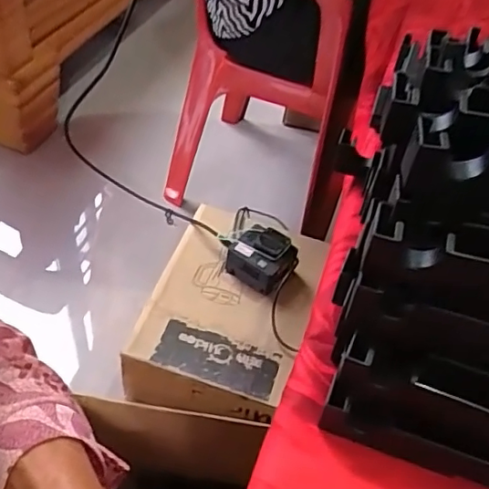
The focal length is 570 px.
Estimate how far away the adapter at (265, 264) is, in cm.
83.4
